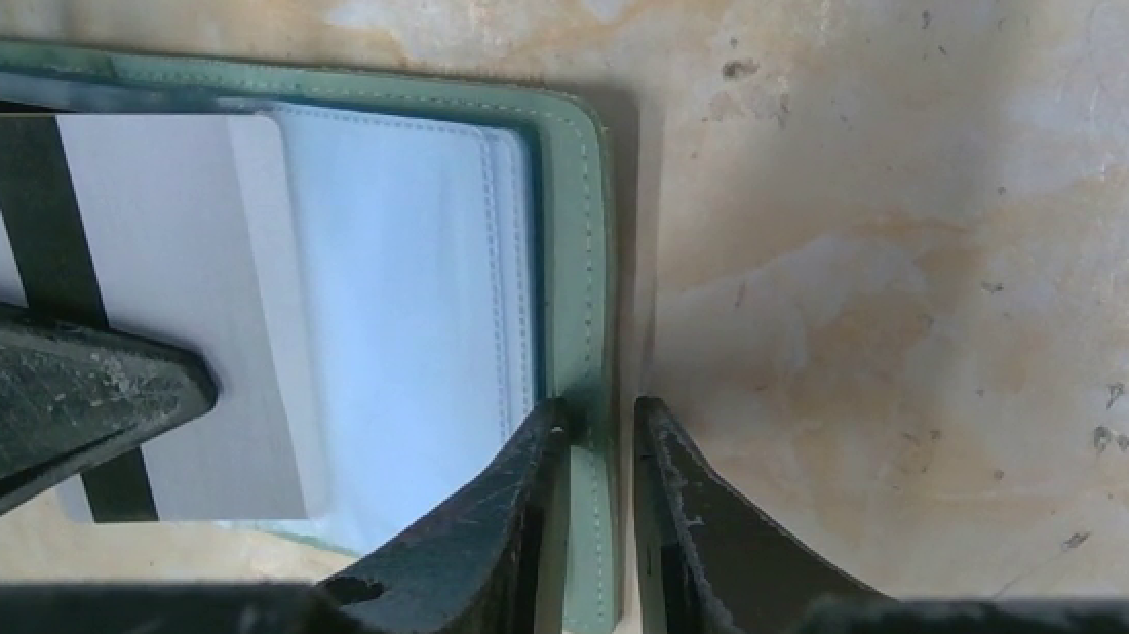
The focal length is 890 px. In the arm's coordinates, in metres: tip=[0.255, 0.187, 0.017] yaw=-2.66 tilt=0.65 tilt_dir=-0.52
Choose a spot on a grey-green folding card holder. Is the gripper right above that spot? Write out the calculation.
Grey-green folding card holder: pixel (79, 81)
Where the gripper would land: (607, 410)
Error right in the picture ~ -0.103 m
Error up in the picture ~ 0.051 m
Picture right, in the arm's axes = (cos(yaw), sin(yaw)) = (cos(-2.66), sin(-2.66)) = (-0.886, -0.463)
Picture up, in the arm's axes = (-sin(yaw), cos(yaw)) = (0.463, -0.886)
Move = error right * picture right + error up * picture up = -0.103 * (-0.886, -0.463) + 0.051 * (0.463, -0.886) = (0.115, 0.003) m
Target = tip + move = (0.255, 0.187) + (0.115, 0.003) = (0.370, 0.190) m
Distance to move = sqrt(0.115**2 + 0.003**2) = 0.115 m
Lined up (within 0.02 m)? 0.115 >= 0.02, so no
